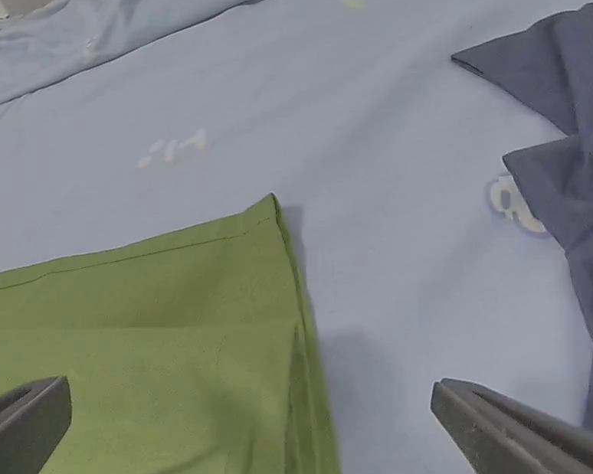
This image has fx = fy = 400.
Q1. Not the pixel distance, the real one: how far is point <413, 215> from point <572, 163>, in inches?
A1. It comes to 3.0in.

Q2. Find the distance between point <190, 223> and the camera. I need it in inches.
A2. 8.4in, roughly.

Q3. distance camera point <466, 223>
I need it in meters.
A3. 0.173m from the camera.

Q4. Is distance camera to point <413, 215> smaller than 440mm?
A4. Yes.

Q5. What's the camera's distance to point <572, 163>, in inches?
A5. Somewhere near 6.2in.

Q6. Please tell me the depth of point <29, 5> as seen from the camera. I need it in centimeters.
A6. I'd estimate 92.2cm.

